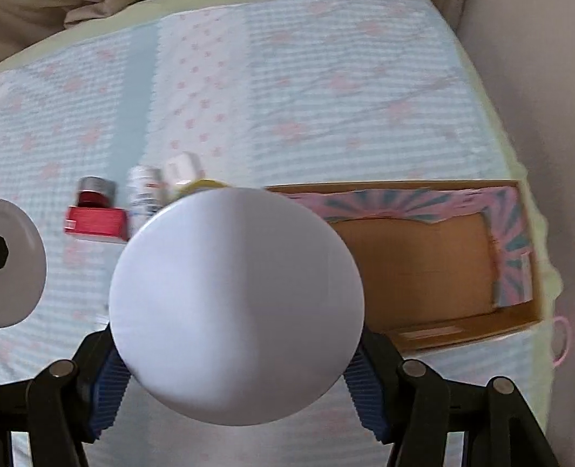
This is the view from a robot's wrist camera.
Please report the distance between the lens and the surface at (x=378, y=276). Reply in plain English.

Looks like 40.2 cm.

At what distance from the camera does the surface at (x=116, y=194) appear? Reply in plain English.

Roughly 45.0 cm.

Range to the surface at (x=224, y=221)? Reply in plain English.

It's 7.7 cm away.

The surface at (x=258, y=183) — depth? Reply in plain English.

I'd say 44.4 cm.

